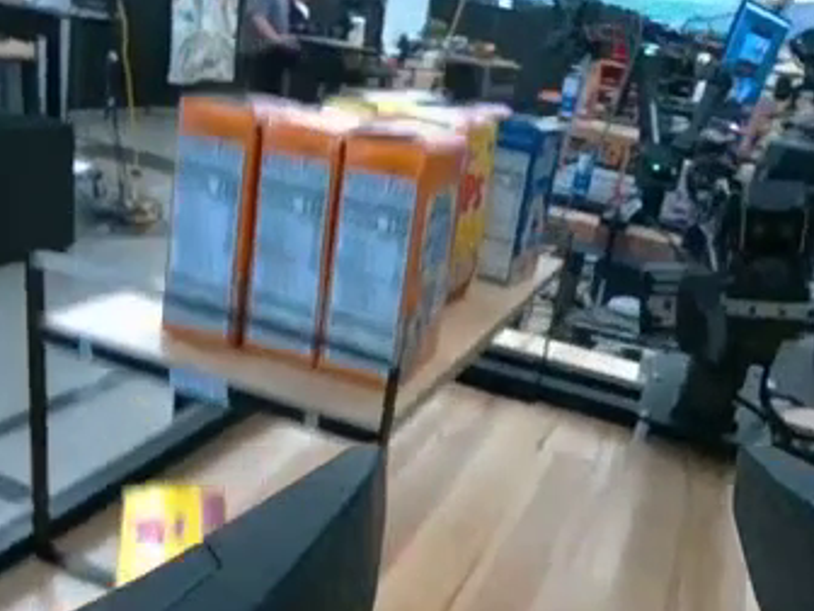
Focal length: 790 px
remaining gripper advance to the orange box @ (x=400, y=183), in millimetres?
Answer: Estimated 267 millimetres.
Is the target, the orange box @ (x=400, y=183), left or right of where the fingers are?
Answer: That's left.
